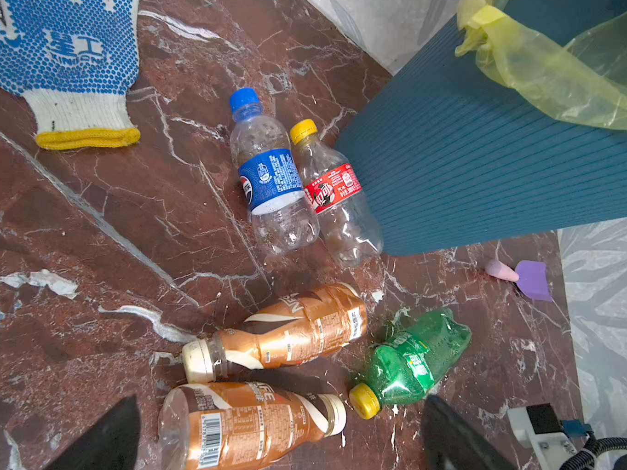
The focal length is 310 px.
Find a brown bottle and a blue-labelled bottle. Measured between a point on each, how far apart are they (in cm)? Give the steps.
Brown bottle: at (304, 327), depth ≈ 26.3 cm
Blue-labelled bottle: at (283, 215), depth ≈ 28.3 cm
Difference in the image plane ≈ 9.1 cm
Depth difference = 28.3 - 26.3 = 2.0 cm
Straight-line distance = √(difference in the image plane² + depth difference²) = √(9.1² + 2.0²) = 9.3 cm
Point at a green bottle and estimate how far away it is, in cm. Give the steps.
Position in the image: (411, 361)
Edges: (358, 413), (453, 321)
Size in the image = √((453 - 358)² + (413 - 321)²) = 132 px
Real size ≈ 15.2 cm
Depth = focal length × real size / size in the image = 310 × 15.2 / 132 = 35.7 cm
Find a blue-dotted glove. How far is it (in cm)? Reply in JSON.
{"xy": [59, 49], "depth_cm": 26.5}
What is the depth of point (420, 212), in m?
0.321
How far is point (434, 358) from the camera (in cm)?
33.2
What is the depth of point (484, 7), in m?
0.200
